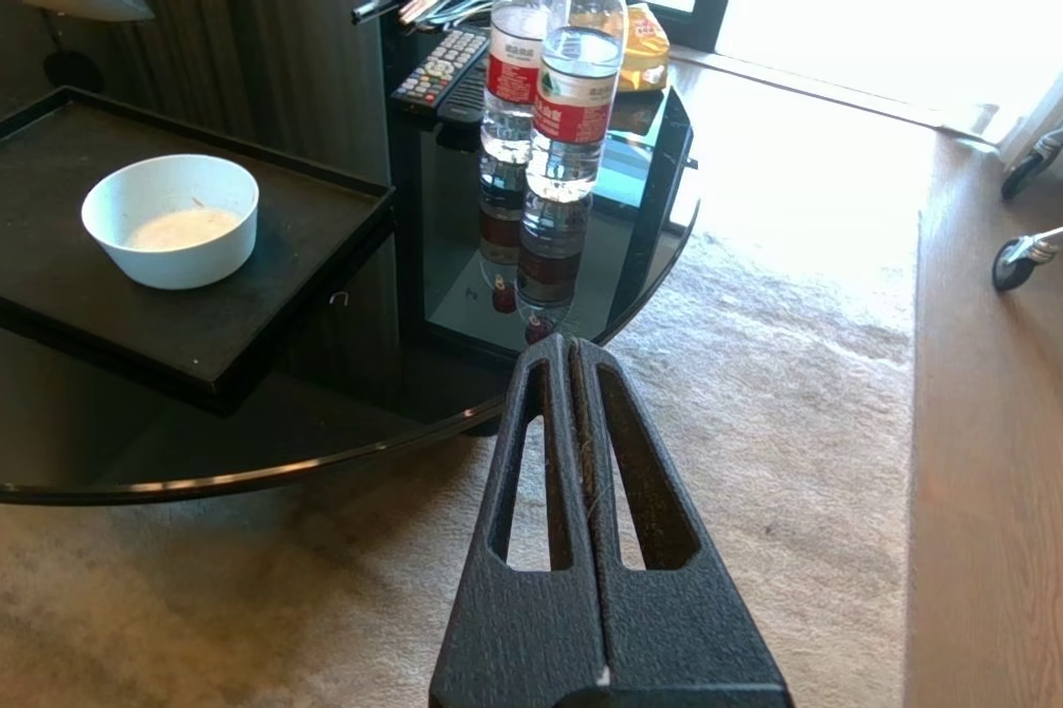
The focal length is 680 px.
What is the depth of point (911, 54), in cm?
172.2
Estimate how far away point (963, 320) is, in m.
1.237
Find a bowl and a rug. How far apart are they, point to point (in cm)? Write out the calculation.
Bowl: at (170, 209), depth ≈ 54.2 cm
Rug: at (237, 614), depth ≈ 77.8 cm
Difference across the image ≈ 40.6 cm
Depth difference = 77.8 - 54.2 = 23.6 cm
Total distance = √(difference across the image² + depth difference²) = √(40.6² + 23.6²) = 47.0 cm
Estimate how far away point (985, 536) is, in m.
0.942
